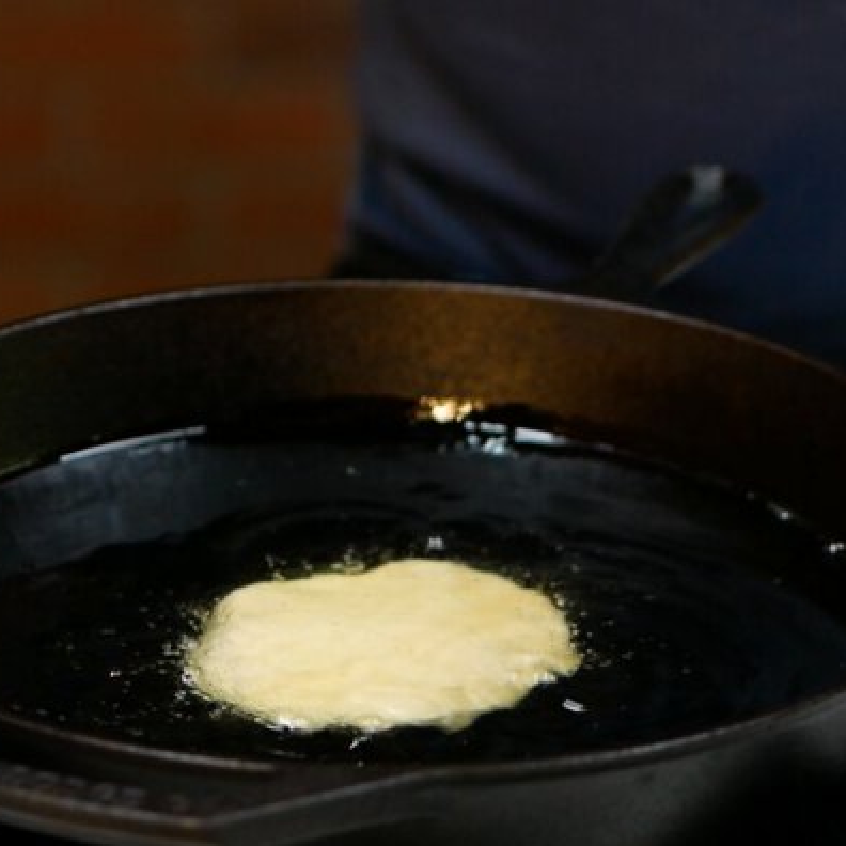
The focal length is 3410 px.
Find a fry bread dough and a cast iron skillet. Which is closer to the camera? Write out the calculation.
Fry bread dough: pixel (381, 646), depth ≈ 86.6 cm
Cast iron skillet: pixel (379, 447), depth ≈ 98.2 cm
Depths: 86.6 < 98.2
Answer: fry bread dough
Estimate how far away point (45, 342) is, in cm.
96.9
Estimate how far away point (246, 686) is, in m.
0.85
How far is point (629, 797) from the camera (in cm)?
75.1
